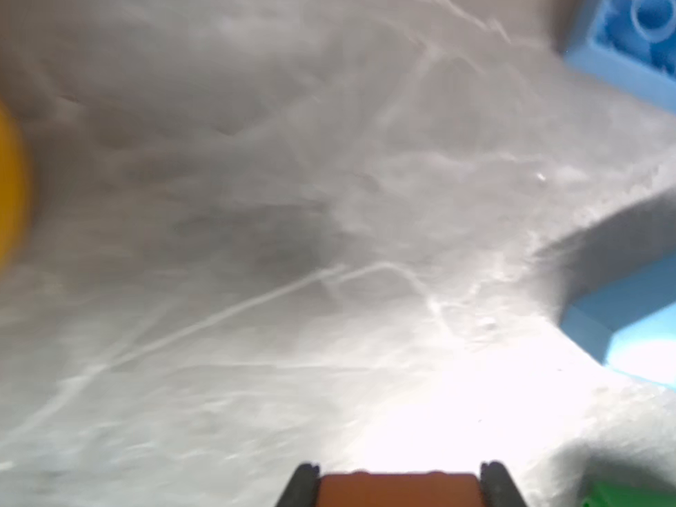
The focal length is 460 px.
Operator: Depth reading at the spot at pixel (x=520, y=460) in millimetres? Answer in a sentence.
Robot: The range from the camera to the spot at pixel (x=520, y=460) is 161 millimetres.
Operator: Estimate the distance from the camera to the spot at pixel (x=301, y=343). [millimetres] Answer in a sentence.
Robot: The photo places the spot at pixel (x=301, y=343) at a depth of 162 millimetres.
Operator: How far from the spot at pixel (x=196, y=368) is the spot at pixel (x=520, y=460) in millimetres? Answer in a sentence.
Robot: The direct distance between the spot at pixel (x=520, y=460) and the spot at pixel (x=196, y=368) works out to 116 millimetres.
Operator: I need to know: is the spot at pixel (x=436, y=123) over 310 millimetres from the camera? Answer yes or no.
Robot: No
